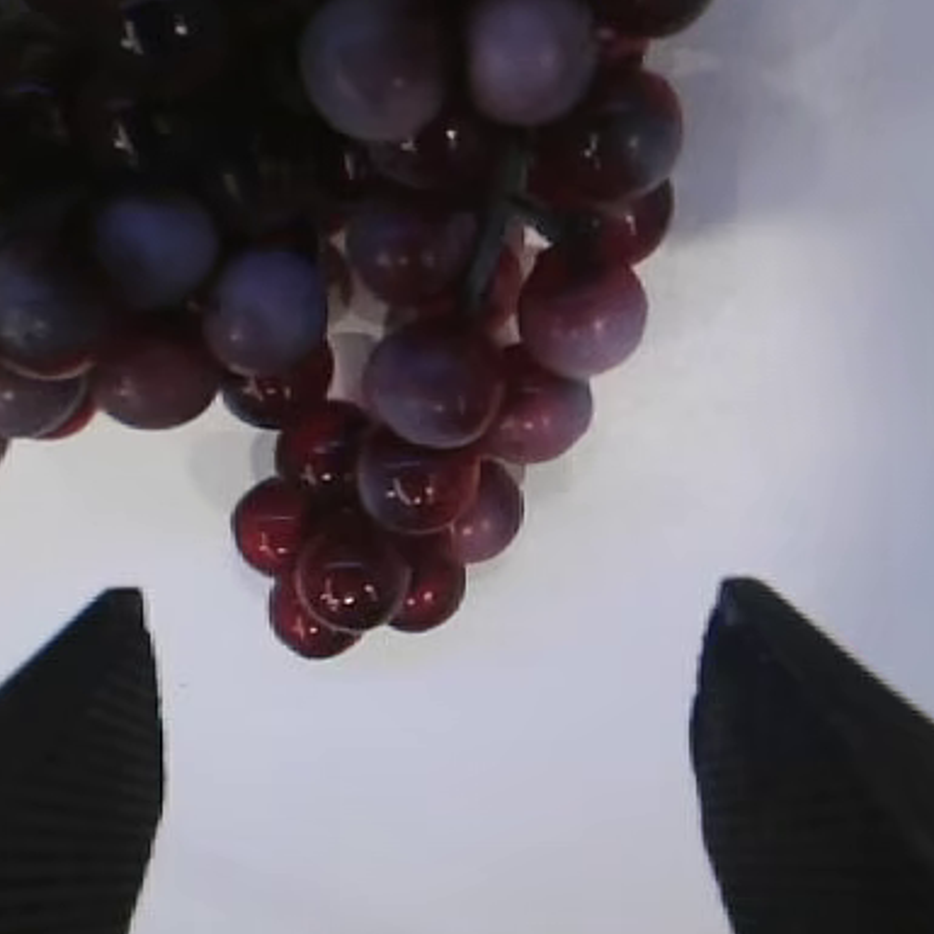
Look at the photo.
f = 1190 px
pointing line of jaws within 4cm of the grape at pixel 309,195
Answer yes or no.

Yes.

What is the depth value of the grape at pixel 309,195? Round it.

17cm.

